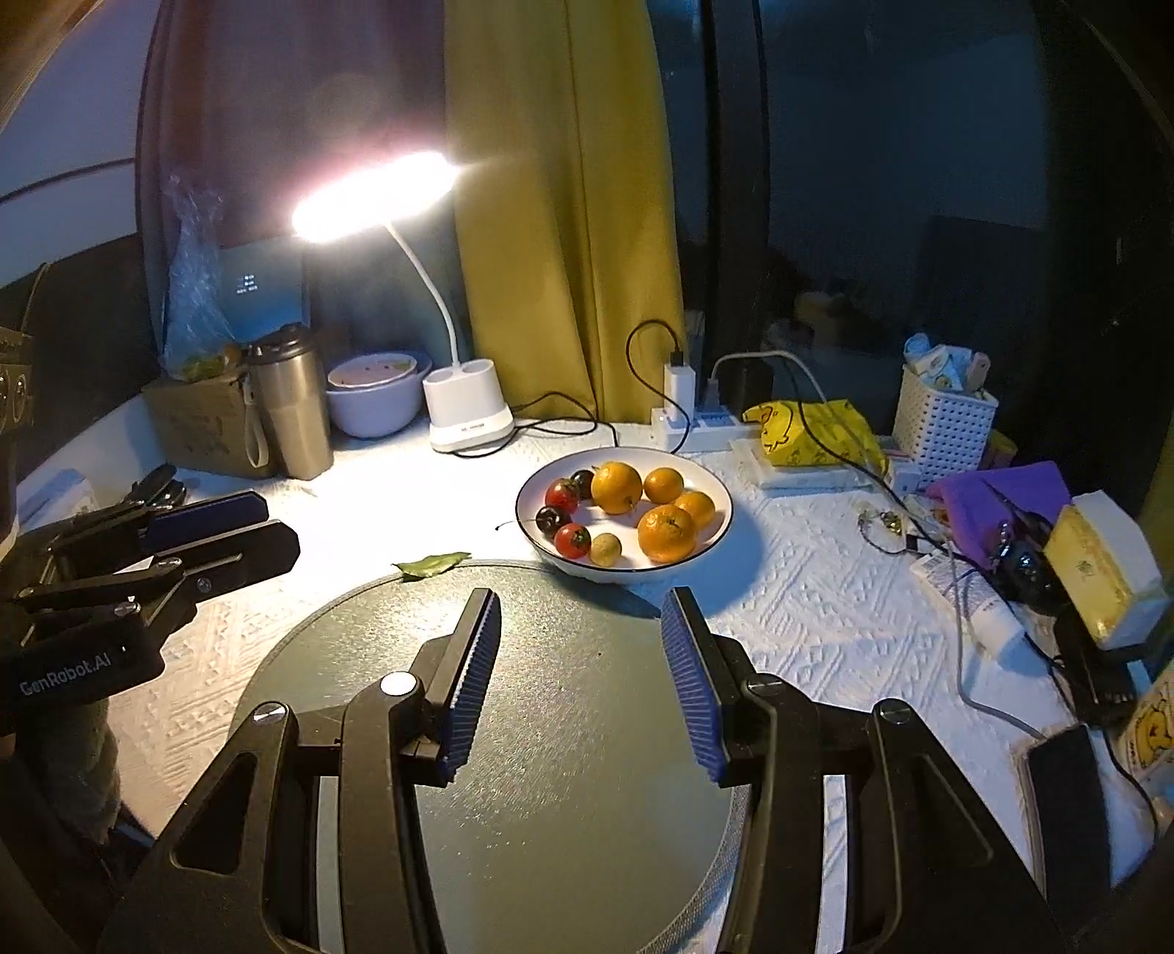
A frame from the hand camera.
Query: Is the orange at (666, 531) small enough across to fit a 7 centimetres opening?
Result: Yes
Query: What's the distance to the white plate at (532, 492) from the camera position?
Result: ~39.4 centimetres
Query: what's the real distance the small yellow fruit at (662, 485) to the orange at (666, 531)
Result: ~7.7 centimetres
